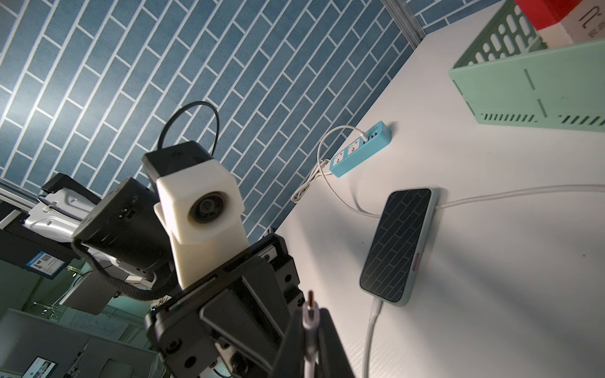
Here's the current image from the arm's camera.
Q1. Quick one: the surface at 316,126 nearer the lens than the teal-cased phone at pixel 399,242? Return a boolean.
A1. False

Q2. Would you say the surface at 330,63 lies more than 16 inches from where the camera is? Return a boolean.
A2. True

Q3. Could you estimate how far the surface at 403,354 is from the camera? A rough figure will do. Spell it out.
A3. Nine inches.

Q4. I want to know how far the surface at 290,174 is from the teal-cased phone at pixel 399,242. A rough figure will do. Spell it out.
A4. Nineteen inches.

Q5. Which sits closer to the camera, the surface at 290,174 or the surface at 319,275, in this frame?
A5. The surface at 319,275.

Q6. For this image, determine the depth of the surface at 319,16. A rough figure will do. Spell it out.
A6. Twenty-three inches.

